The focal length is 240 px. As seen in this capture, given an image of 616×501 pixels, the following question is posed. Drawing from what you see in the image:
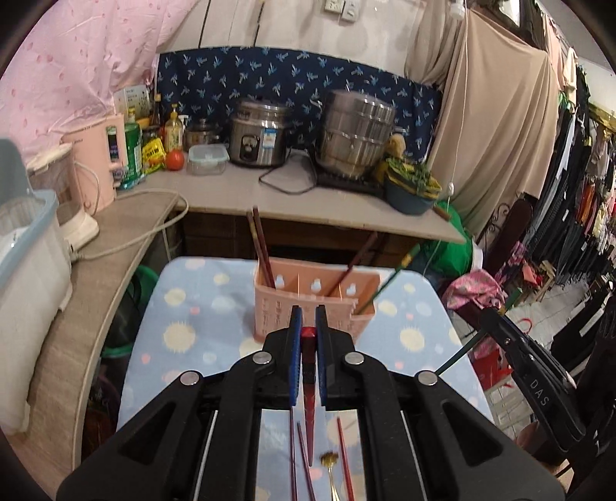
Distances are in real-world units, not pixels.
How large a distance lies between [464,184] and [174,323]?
1516mm

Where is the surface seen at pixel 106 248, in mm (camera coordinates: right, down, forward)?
(-435, -4, 373)

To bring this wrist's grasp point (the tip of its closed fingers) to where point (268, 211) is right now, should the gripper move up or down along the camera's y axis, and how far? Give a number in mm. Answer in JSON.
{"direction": "up", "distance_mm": 143}

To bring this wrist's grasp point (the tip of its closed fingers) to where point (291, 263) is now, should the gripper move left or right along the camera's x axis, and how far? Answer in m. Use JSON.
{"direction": "left", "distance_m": 0.026}

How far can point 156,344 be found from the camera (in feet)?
1.073

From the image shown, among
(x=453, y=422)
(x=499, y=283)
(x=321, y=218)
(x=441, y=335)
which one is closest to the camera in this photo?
(x=453, y=422)

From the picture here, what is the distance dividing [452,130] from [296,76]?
80.7 centimetres

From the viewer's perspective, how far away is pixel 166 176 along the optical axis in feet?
2.345

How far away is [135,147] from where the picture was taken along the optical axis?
55.2cm

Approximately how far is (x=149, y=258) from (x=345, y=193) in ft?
2.423

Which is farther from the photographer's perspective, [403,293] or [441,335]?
[403,293]

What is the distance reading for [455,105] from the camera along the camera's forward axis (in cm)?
84.6

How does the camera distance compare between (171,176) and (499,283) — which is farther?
(499,283)

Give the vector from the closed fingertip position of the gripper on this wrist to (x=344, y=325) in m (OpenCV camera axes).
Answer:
(0.056, 0.082, 0.220)

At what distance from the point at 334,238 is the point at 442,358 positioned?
0.576 m

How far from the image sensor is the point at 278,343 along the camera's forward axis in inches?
3.60

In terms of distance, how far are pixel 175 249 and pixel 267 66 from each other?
34.79 inches

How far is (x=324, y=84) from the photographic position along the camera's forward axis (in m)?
0.906

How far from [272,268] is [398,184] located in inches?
25.26

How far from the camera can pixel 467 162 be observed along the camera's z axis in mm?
1035

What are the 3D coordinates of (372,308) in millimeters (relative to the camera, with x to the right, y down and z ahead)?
(102, 94, 364)

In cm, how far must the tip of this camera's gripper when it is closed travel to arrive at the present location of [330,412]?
28.3

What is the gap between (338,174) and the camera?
33.84 inches

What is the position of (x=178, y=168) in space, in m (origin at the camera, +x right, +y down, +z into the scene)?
(-0.490, -0.308, 0.758)

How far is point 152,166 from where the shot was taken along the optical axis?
71.5 centimetres

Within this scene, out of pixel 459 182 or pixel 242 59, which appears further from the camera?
pixel 459 182

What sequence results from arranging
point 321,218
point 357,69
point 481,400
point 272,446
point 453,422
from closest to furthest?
point 453,422, point 272,446, point 481,400, point 321,218, point 357,69
